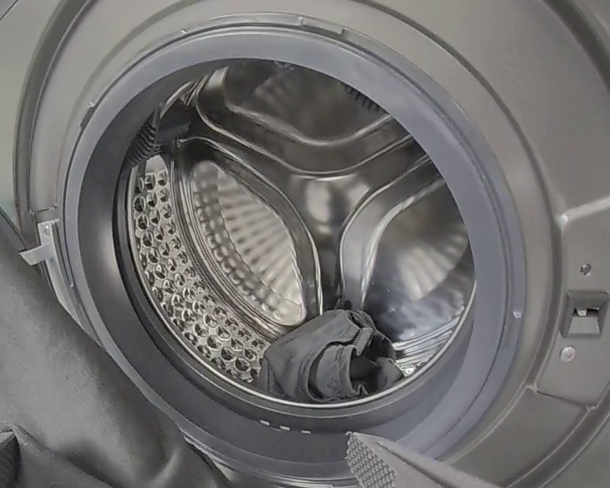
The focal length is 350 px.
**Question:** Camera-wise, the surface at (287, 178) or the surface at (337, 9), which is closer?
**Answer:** the surface at (337, 9)

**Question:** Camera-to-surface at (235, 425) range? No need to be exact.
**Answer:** 0.29 m

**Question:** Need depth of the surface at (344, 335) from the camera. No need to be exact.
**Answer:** 0.40 m

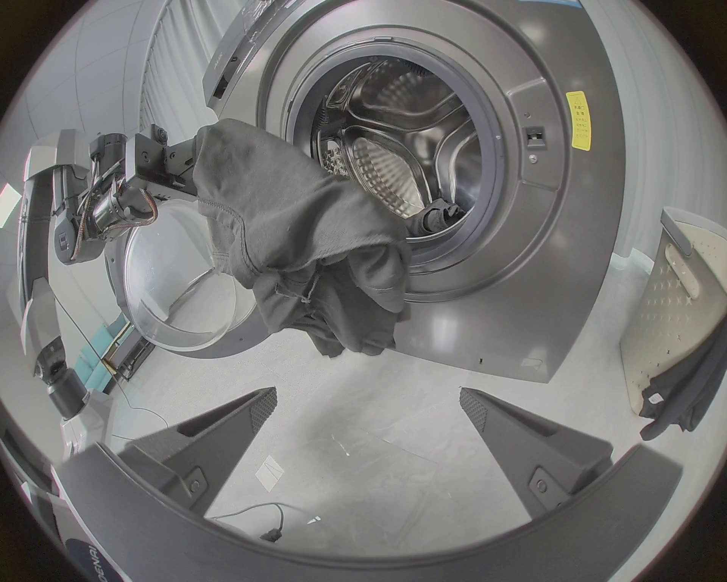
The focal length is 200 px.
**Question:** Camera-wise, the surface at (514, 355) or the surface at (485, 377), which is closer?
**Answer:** the surface at (514, 355)

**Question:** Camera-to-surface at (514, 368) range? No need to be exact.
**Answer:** 0.33 m

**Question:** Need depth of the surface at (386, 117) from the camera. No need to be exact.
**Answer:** 0.39 m

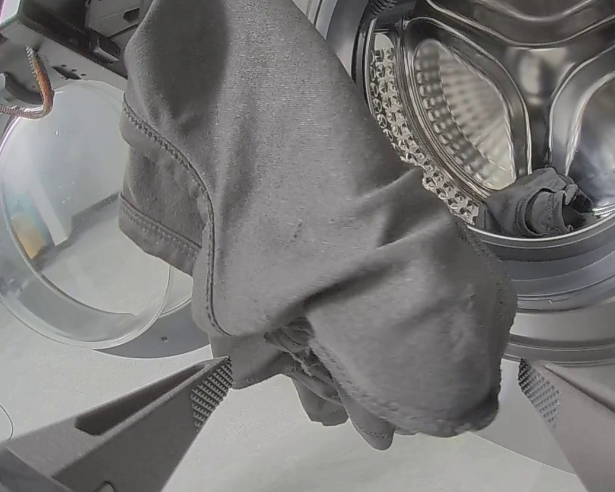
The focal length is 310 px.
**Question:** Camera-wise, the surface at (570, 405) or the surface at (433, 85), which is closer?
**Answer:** the surface at (570, 405)

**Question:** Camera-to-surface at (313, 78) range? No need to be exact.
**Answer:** 0.10 m

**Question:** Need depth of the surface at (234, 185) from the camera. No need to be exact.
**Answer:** 0.11 m

